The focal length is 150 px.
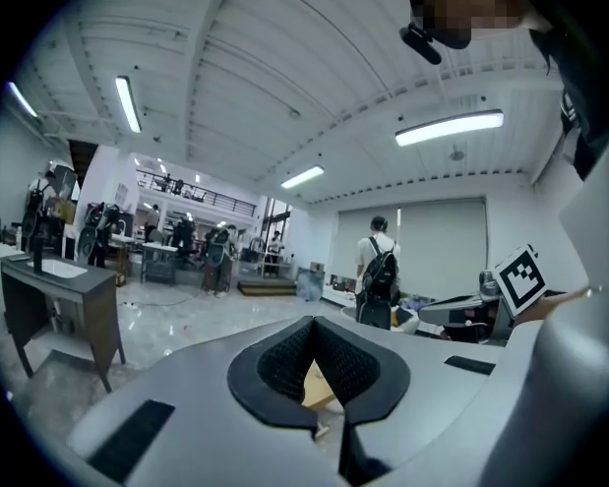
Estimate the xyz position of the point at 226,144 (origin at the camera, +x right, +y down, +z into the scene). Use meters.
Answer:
(-1.412, -1.789, 2.237)

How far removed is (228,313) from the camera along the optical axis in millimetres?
2082

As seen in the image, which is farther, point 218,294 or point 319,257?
point 319,257

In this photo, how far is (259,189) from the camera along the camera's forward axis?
3.733 meters

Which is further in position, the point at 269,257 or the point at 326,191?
the point at 269,257

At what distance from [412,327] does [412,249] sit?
151.6 centimetres

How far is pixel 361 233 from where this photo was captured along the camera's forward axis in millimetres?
3467

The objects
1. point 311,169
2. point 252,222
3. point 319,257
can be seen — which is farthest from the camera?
point 252,222

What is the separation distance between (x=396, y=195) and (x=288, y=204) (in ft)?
9.465

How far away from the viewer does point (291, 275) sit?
4773 mm

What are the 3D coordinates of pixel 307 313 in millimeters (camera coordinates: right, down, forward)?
(52, 1356, 2731)

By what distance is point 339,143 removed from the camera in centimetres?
195.2

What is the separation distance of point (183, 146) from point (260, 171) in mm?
1696

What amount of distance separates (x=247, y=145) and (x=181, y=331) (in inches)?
114.95

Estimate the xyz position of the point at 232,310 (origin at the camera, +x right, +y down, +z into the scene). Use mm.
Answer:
(-1190, 1104, 2221)

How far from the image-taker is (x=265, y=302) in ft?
9.590

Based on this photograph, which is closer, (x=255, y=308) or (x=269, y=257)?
(x=255, y=308)

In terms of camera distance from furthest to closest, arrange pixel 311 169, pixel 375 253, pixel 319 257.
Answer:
pixel 319 257, pixel 311 169, pixel 375 253

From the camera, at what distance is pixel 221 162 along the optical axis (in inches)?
112.23

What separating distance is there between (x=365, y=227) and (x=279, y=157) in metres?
2.447

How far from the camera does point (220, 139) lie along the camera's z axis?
6.914ft

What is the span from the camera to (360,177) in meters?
2.753

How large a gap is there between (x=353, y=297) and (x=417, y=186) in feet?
8.868
